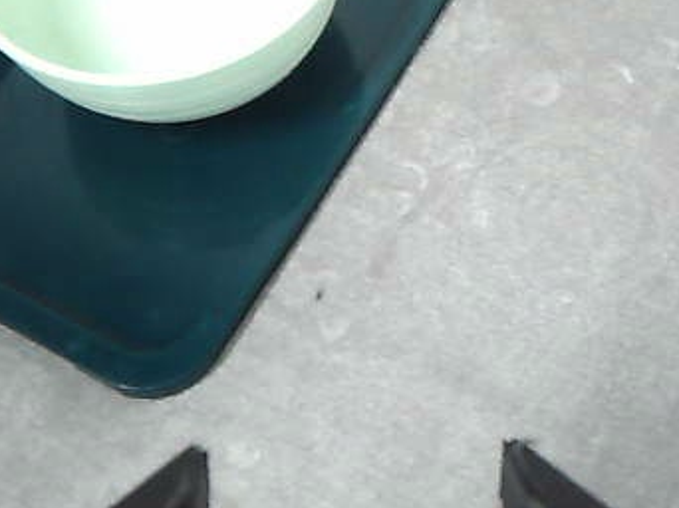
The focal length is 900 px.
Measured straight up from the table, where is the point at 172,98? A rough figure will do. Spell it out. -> Fifty millimetres.
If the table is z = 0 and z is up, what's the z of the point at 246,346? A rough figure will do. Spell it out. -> Zero millimetres.
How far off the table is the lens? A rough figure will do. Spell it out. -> Two hundred eighty-two millimetres.
